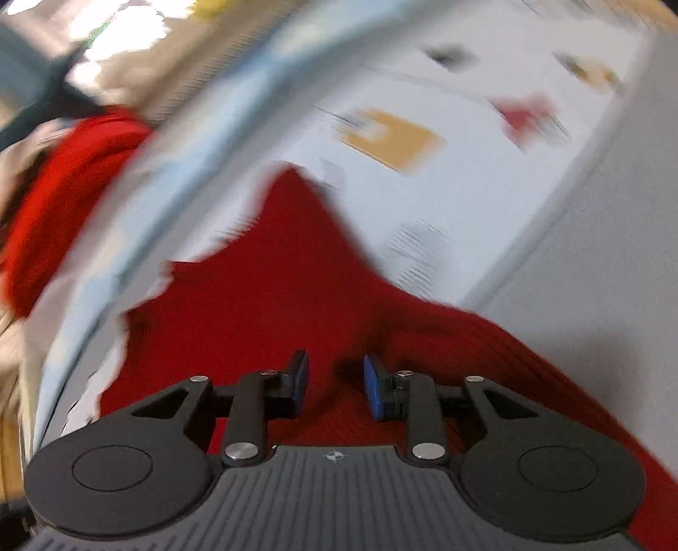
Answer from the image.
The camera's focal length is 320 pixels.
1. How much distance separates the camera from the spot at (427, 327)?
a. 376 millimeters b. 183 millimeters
b
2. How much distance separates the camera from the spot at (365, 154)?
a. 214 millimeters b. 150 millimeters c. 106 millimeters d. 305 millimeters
d
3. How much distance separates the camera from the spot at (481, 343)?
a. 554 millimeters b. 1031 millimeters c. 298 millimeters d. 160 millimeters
d
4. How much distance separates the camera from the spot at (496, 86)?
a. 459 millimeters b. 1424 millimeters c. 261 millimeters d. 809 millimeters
c
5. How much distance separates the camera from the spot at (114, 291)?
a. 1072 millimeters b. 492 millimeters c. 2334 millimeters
b
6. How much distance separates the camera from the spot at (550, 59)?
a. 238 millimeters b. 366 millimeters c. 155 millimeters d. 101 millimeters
a
